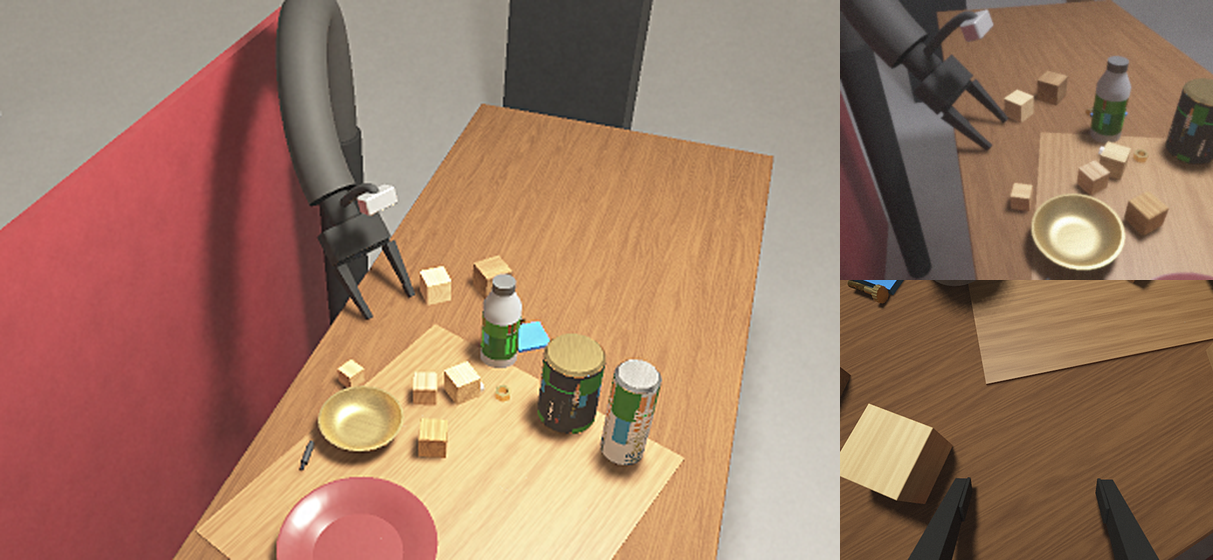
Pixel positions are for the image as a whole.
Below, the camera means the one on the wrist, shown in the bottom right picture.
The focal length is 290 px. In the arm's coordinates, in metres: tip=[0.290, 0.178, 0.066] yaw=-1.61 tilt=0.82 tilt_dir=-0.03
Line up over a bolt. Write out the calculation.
Bolt: pixel (876, 291)
Where the gripper would land if lowered straight down: (1033, 486)
Offset right in the picture ≈ -0.109 m
Offset up in the picture ≈ 0.129 m
Picture right, in the arm's axes = (cos(yaw), sin(yaw)) = (cos(-1.61), sin(-1.61)) = (-0.039, -0.999)
Picture up, in the arm's axes = (-sin(yaw), cos(yaw)) = (0.999, -0.039)
Move = offset right · picture right + offset up · picture up = -0.109 · (-0.039, -0.999) + 0.129 · (0.999, -0.039) = (0.133, 0.104) m
Target = tip + move = (0.290, 0.178) + (0.133, 0.104) = (0.423, 0.282) m
Distance to move = √(0.133² + 0.104²) = 0.169 m
Lined up to begin with (within 0.02 m)? 0.169 ≥ 0.02, so no
